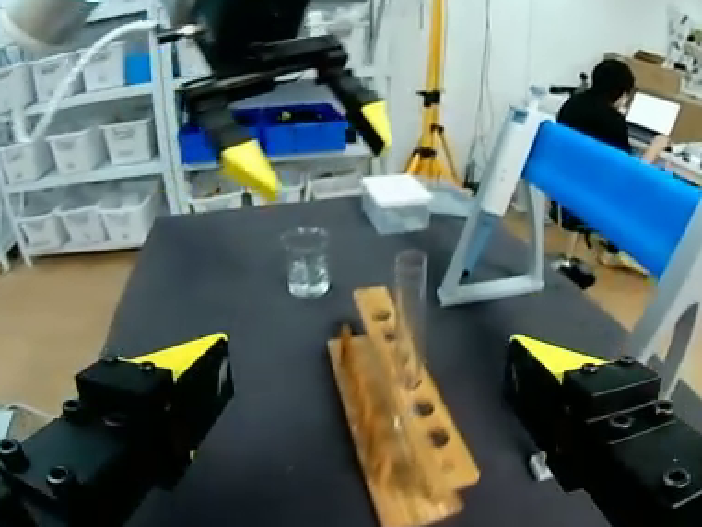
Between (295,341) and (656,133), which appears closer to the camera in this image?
(295,341)

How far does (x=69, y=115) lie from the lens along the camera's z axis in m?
1.87

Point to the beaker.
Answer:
(308,264)

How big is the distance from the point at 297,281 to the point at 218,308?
0.397 ft

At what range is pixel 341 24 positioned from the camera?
1561 millimetres

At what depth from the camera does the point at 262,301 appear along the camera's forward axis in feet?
1.79

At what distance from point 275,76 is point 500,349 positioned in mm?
391

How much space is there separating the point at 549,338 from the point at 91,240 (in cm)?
226.1

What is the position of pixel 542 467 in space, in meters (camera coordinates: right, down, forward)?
(0.168, 0.194, 0.290)

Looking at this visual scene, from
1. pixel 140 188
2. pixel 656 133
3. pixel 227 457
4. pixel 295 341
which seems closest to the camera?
pixel 227 457

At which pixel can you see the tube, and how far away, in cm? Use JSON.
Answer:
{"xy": [409, 301], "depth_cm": 25.7}

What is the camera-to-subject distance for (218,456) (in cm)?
33.2

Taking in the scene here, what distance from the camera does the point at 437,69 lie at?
1781 millimetres

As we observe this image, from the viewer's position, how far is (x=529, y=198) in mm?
465

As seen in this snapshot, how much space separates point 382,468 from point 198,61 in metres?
1.89

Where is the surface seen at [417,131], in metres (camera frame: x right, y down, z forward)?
(0.450, -0.889, 2.508)

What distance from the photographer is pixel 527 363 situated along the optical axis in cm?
9.3

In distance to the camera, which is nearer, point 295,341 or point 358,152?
point 295,341

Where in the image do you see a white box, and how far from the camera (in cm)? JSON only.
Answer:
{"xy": [395, 201], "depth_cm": 67.6}

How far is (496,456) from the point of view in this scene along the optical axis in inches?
12.75
